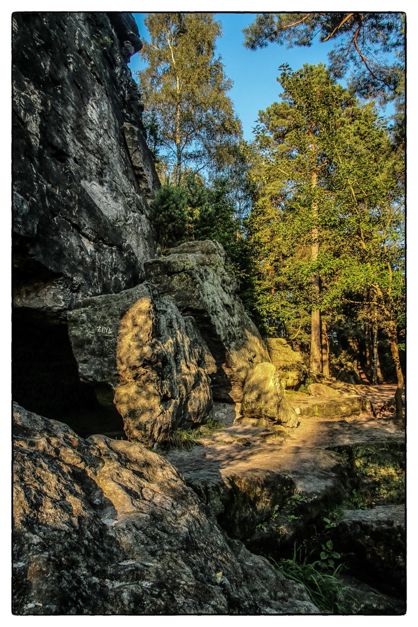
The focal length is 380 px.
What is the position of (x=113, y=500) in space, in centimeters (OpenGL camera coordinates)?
(-63, -123, -249)

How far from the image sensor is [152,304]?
6.08 meters

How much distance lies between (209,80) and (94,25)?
3382 mm

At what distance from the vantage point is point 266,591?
2461mm

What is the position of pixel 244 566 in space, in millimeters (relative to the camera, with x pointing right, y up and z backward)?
(251, -1776, -2662)

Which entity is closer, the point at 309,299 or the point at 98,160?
the point at 98,160

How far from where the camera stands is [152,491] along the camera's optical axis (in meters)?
2.77

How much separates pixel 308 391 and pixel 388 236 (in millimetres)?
6036

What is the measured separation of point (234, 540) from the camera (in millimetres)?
2959

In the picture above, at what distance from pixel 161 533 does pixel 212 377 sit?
6.86 m

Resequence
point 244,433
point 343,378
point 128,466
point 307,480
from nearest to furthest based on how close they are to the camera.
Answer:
point 128,466 → point 307,480 → point 244,433 → point 343,378

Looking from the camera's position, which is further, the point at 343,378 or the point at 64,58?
the point at 343,378

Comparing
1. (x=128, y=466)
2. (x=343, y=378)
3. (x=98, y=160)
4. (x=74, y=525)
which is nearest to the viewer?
(x=74, y=525)

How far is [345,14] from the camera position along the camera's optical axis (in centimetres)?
421

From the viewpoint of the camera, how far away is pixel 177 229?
12.0 metres

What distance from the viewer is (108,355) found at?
213 inches

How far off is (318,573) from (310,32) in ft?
19.4

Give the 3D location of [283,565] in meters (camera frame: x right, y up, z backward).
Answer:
(0.72, -2.45, -3.68)

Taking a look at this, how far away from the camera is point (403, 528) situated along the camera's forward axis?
3.80 m

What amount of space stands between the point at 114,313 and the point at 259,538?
11.2 ft

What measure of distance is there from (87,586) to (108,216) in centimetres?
786

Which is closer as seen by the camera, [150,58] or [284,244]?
[150,58]

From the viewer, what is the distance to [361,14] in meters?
4.05
